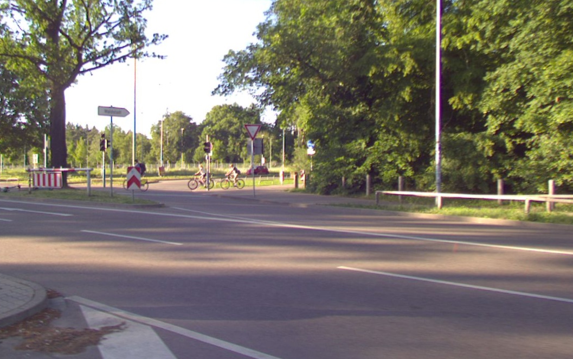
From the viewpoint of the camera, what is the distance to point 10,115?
70906 mm

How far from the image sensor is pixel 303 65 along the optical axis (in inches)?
946

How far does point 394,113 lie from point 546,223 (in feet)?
32.0

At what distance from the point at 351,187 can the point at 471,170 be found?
17.8 feet

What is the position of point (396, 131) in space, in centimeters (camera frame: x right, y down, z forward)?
(438, -195, 2331)

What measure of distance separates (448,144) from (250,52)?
9031 mm

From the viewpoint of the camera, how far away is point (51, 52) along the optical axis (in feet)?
82.6

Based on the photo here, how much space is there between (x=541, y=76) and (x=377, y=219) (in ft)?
28.1

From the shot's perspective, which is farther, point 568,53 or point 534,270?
point 568,53

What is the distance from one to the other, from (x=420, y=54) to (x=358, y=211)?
7993mm

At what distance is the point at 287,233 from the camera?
1109 centimetres

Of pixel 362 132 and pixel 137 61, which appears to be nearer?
pixel 362 132

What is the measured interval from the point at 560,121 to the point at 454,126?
17.7ft

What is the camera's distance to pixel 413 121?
965 inches

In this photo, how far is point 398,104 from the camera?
23.0 metres

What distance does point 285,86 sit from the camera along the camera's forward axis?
27.2 m

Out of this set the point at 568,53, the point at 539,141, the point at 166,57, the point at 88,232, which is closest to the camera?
the point at 88,232

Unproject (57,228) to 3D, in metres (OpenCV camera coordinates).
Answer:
(-5.07, 1.09, 11.43)

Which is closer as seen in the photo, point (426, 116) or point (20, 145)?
point (426, 116)

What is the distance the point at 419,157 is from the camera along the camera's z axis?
23.7 meters

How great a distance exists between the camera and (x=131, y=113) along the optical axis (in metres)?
19.6

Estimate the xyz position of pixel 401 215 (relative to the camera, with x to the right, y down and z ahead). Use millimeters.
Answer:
(3251, 1014, 16656)

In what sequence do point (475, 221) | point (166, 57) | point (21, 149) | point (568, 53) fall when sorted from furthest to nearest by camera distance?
point (21, 149) → point (166, 57) → point (568, 53) → point (475, 221)
